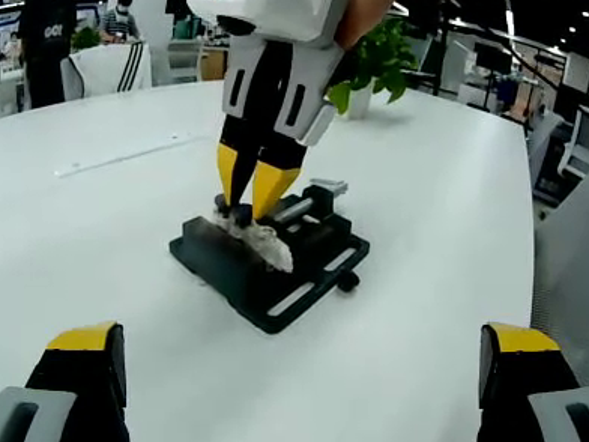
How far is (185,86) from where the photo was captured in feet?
3.50

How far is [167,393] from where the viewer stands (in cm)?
16.6

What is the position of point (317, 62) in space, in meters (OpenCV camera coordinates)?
(0.014, -0.093, 0.170)

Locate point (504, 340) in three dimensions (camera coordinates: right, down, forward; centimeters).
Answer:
(6.7, 4.0, 8.2)

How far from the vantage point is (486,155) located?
719 mm

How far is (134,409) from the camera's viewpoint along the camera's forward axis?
15.0 cm

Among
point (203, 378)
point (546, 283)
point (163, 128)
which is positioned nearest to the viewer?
point (203, 378)

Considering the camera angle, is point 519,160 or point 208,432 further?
point 519,160

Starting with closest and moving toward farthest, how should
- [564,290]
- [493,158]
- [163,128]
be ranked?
[564,290], [163,128], [493,158]

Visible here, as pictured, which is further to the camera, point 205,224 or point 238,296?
point 205,224

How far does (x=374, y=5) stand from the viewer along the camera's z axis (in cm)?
16.3

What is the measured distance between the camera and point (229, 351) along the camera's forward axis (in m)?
0.20

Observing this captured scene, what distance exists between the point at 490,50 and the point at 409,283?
5.08 m

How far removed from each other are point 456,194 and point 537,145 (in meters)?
1.17

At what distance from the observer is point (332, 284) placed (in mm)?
271

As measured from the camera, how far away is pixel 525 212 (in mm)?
450

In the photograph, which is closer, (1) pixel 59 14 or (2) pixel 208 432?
(2) pixel 208 432

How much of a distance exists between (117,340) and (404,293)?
0.785 feet

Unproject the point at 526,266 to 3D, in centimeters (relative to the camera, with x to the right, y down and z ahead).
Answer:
(28.4, 6.3, 31.4)

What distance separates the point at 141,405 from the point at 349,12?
10.72 inches

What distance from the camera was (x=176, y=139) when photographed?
55.4cm

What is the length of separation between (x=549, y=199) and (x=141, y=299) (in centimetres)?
313.5

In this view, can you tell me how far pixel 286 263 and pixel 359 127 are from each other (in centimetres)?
61.0
